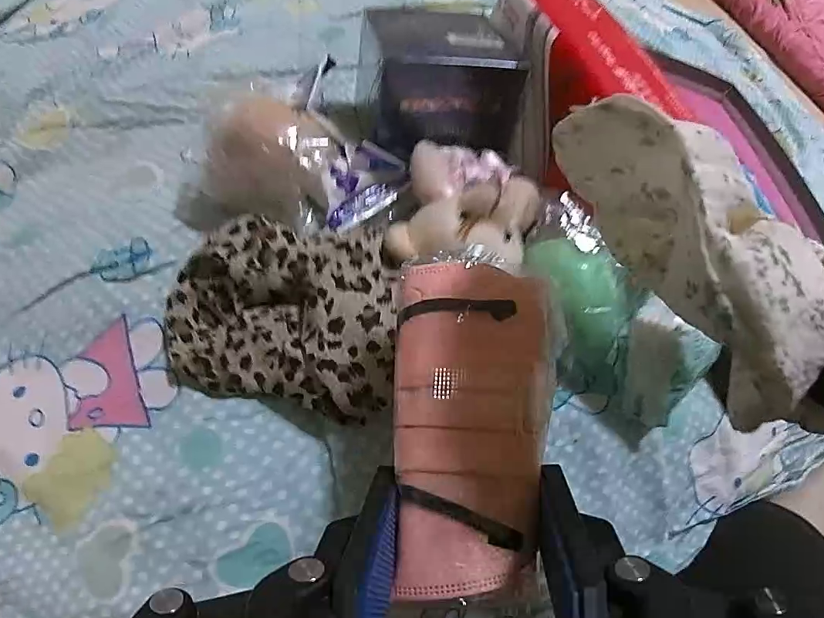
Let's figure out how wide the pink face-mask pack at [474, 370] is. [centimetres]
3.7 cm

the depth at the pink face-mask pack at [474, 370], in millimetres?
116 mm

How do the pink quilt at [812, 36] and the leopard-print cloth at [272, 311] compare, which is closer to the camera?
The leopard-print cloth

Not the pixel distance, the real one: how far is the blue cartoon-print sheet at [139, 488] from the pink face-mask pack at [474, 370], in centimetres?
12.9 cm

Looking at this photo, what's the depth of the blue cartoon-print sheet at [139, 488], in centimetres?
13.5 cm

